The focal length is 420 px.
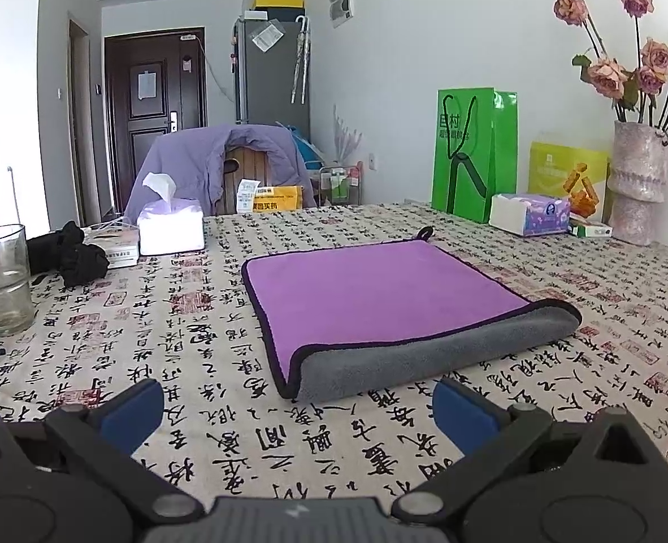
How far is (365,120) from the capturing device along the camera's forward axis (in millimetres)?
2271

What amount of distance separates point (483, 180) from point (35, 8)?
116.42 inches

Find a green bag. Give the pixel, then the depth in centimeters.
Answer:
[473, 154], 80.5 centimeters

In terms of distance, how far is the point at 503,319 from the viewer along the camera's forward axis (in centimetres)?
38.6

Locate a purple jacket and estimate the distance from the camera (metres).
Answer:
(216, 164), 1.176 metres

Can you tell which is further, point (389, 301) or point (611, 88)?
point (611, 88)

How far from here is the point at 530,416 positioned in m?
0.09

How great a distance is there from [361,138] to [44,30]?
7.793 ft

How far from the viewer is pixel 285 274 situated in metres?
0.52

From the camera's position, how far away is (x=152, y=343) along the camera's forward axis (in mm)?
356

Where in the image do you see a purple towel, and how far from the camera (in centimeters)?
[380, 291], 47.2 centimeters

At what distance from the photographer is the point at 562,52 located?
0.88m

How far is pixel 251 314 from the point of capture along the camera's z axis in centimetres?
42.7

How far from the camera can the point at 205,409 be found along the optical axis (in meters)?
0.28

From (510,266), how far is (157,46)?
4993mm

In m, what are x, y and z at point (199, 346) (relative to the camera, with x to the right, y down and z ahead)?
(-0.120, 0.067, 0.360)

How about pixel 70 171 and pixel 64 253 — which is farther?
pixel 70 171

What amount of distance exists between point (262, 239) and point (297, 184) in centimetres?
56.9

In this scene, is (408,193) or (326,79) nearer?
(408,193)

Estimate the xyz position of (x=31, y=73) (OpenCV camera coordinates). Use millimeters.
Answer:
(-1966, -1339, 2034)
